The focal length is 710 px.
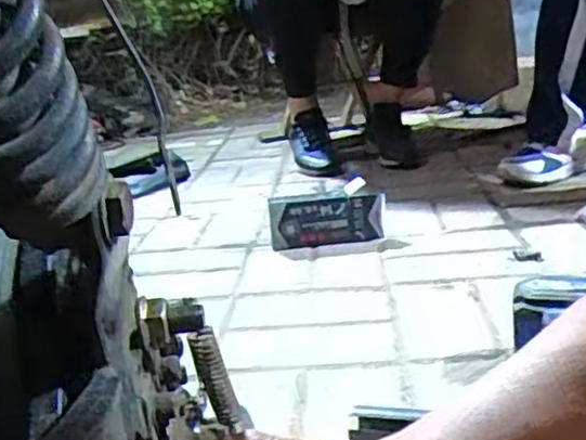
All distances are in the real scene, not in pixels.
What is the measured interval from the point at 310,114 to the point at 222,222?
1.453ft

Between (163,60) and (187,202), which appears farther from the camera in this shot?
(163,60)

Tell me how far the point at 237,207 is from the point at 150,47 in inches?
45.93

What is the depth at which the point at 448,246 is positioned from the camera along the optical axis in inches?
39.57

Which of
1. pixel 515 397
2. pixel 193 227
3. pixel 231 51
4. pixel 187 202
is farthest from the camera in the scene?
pixel 231 51

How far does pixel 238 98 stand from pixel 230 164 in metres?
1.007

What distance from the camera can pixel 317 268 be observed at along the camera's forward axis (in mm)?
971

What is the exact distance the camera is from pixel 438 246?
1.005 meters

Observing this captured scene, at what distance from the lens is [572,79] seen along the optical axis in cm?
123.7

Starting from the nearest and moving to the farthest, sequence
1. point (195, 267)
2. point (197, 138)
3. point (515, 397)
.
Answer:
point (515, 397)
point (195, 267)
point (197, 138)

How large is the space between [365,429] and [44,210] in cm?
41.4

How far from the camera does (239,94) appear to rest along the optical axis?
102.40 inches

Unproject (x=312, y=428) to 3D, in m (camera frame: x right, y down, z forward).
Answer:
(0.017, 0.180, 0.616)

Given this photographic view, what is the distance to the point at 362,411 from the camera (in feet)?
1.840

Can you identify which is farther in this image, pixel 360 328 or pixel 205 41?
pixel 205 41

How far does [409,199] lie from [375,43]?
0.591m

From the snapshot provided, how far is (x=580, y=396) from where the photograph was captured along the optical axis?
314 mm

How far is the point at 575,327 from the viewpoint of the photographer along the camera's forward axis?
332 millimetres

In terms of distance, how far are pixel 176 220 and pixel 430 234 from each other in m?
0.433

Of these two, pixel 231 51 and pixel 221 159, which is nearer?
pixel 221 159

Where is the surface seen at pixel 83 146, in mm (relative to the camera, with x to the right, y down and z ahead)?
(-61, -21, 203)

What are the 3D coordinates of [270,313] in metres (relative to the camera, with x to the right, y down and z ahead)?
(-0.027, 0.112, 0.844)

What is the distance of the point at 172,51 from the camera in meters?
2.431
